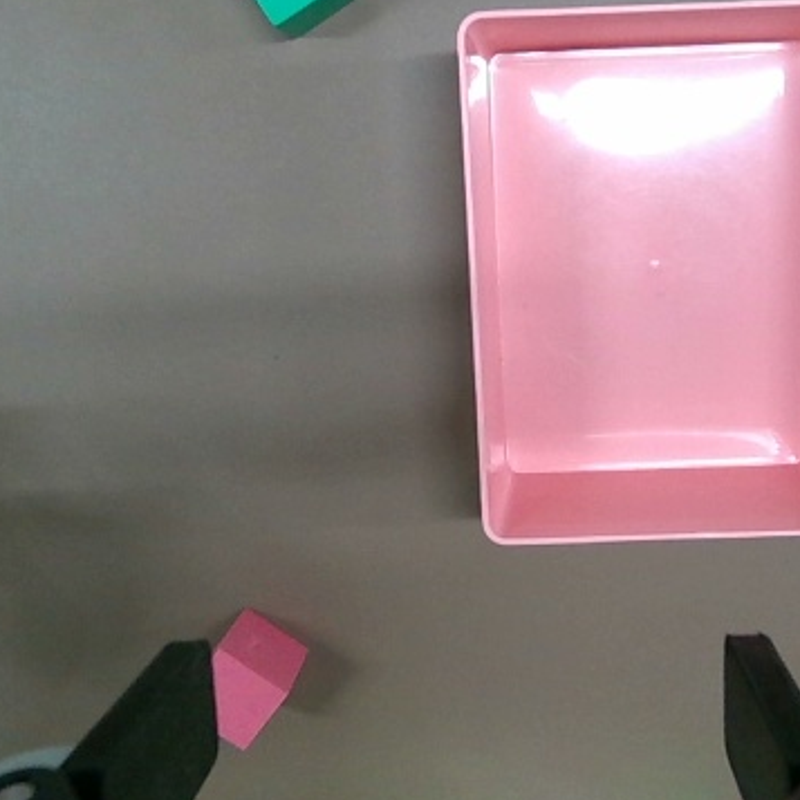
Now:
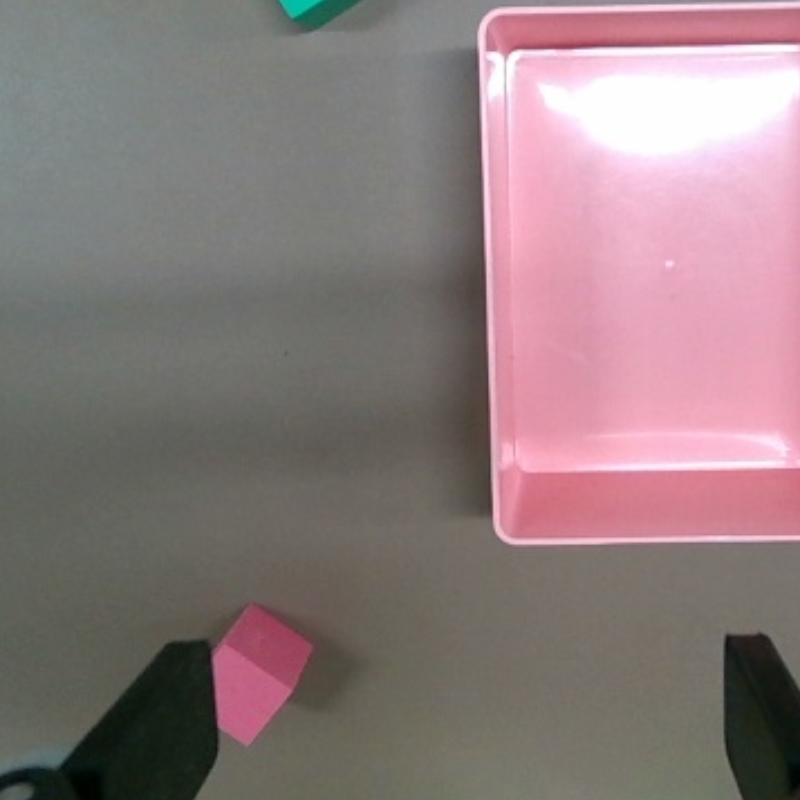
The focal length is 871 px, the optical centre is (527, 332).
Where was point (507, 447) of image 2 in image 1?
[497, 448]
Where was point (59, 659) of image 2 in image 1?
[56, 667]
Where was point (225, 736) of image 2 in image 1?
[223, 738]
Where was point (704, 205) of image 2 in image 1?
[689, 204]
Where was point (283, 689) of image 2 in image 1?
[278, 693]
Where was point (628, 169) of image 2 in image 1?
[612, 169]
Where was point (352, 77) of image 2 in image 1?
[337, 83]
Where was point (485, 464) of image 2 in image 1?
[474, 466]
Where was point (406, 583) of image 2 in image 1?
[400, 586]
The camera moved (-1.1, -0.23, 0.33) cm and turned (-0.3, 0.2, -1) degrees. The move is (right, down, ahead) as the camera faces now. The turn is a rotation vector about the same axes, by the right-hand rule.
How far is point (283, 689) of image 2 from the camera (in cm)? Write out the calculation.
Same point in image 1: (278, 693)
Lens distortion: small
Without the rotation = (278, 693) rotated by (0.3, -0.2, 1) degrees = (269, 684)
Disparity in x = 269 - 283 = -14 px
Pixels from centre = 269 - 527 = -258 px
Depth = (focal length · move right - pixels from centre · move ahead) / disparity = (871 · (-1.1) - (-258) · 0.33) / (-14) = (-958.1 - (-85.14)) / (-14) = -872.96 / (-14) = 62.4 cm
